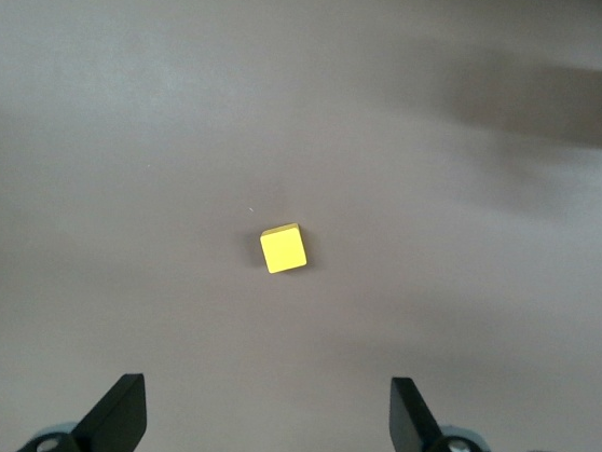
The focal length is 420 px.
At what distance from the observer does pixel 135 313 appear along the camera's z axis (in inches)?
23.26

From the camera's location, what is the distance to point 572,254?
571mm

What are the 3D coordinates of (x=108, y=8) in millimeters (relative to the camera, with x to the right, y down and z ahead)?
(-248, -280, 537)

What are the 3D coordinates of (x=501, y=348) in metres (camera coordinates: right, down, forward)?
(0.286, 0.176, 0.590)

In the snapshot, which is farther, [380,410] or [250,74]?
[380,410]

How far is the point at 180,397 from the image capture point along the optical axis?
606mm

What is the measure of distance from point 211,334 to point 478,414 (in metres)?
0.407

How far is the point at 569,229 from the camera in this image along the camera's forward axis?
567mm

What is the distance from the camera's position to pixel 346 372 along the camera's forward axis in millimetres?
598

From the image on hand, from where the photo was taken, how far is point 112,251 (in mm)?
579

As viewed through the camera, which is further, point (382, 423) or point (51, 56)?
point (382, 423)

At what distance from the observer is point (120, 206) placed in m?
0.571

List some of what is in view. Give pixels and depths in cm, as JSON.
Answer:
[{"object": "block", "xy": [283, 249], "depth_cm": 52.8}]

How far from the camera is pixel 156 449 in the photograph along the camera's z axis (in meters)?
0.618

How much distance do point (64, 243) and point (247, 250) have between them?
258 millimetres

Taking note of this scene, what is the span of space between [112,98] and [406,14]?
396 millimetres

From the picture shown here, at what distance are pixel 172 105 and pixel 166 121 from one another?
22 mm
